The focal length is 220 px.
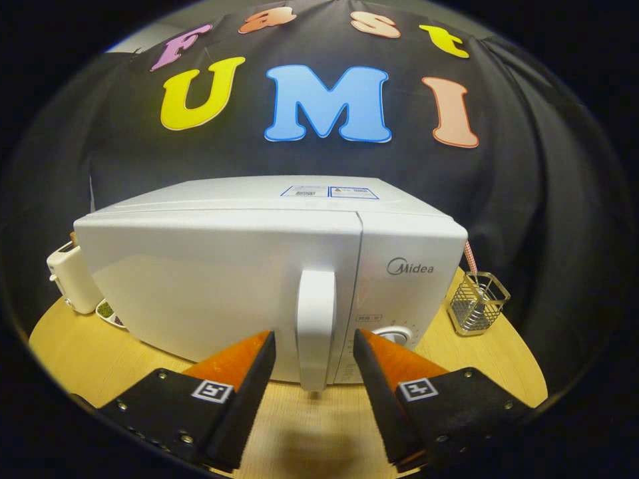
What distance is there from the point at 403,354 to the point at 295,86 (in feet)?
2.157

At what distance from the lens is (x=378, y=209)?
0.136 metres

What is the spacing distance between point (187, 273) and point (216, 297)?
0.096ft

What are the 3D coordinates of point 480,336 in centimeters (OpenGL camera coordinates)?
(28.2, -18.8, -26.3)

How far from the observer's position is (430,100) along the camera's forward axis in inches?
16.96

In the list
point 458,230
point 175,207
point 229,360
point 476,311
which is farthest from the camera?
point 476,311

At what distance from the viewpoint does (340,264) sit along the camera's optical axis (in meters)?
0.122

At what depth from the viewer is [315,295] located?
0.113 m

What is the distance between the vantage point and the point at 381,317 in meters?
0.139

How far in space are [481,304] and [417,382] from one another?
295mm

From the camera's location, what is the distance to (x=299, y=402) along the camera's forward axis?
0.184 meters

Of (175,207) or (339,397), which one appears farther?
(339,397)

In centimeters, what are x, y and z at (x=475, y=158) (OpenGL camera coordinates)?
(45.1, 27.5, -46.9)

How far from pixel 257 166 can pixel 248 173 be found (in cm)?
3.2

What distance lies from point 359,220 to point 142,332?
310 mm

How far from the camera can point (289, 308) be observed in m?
0.140

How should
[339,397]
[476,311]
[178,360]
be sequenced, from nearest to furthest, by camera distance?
[339,397], [178,360], [476,311]

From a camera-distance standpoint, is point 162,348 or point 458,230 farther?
point 162,348

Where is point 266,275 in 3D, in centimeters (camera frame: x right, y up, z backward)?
(-3.2, -2.5, -12.8)

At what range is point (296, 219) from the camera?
0.118 meters

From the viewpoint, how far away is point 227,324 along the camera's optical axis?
153 mm

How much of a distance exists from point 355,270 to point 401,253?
0.095ft

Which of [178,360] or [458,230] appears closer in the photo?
[458,230]
